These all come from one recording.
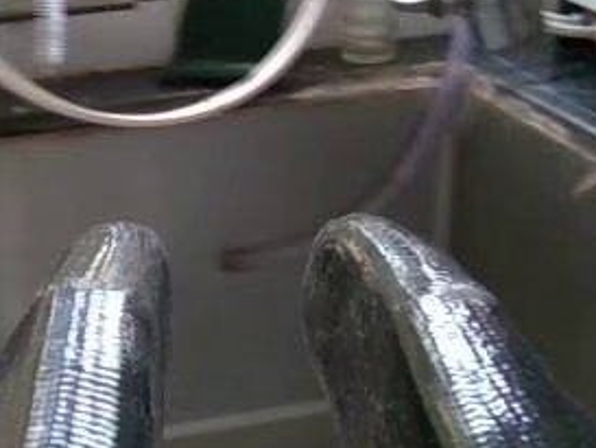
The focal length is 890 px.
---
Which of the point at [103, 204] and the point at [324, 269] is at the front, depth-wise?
point at [324, 269]
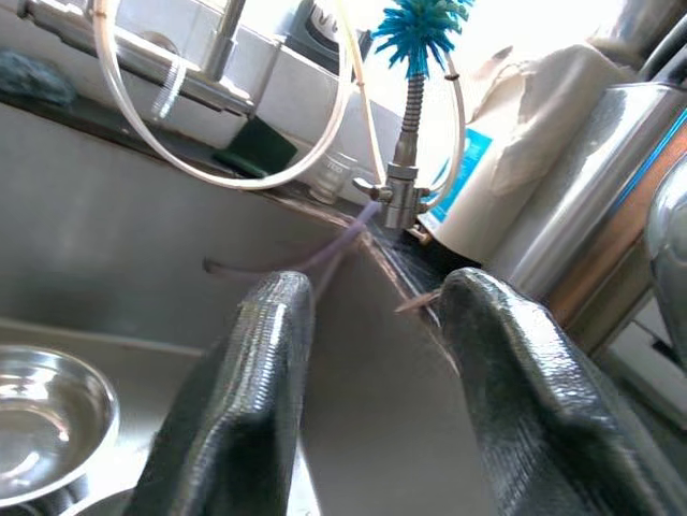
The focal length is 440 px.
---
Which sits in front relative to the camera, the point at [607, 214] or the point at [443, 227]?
point at [607, 214]
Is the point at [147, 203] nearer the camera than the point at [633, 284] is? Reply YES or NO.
NO
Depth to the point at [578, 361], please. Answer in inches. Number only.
2.4
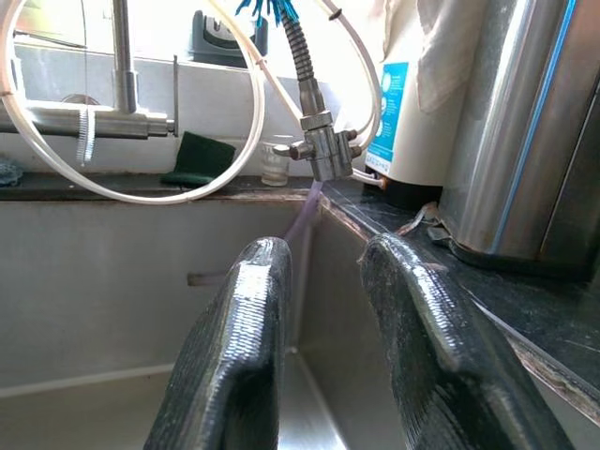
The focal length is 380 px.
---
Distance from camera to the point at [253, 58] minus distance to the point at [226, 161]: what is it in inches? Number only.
-3.0
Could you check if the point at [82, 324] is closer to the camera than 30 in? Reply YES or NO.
YES
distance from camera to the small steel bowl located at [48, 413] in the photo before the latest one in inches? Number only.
15.2
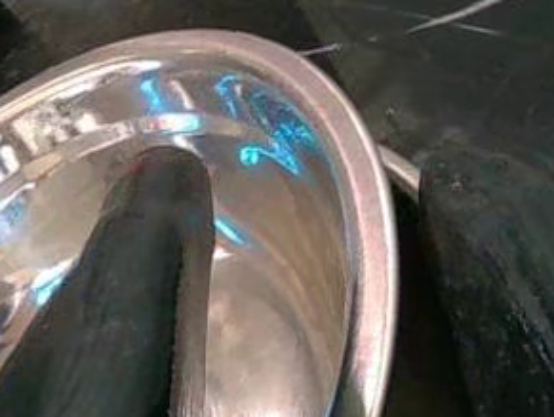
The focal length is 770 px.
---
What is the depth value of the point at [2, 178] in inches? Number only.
6.8
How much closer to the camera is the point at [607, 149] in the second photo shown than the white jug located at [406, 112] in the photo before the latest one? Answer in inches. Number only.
2.2
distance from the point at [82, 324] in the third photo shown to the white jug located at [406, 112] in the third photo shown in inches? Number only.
16.2
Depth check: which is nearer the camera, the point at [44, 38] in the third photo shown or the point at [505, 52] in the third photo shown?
point at [505, 52] in the third photo shown
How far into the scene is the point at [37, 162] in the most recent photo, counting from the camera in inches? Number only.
6.8
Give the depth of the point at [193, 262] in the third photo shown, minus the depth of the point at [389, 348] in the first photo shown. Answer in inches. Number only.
13.7
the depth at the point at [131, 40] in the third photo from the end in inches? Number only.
14.0
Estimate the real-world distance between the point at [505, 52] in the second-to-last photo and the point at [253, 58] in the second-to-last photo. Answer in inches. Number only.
8.6
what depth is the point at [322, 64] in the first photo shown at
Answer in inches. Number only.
21.0
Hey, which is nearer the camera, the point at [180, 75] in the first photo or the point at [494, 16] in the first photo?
point at [494, 16] in the first photo
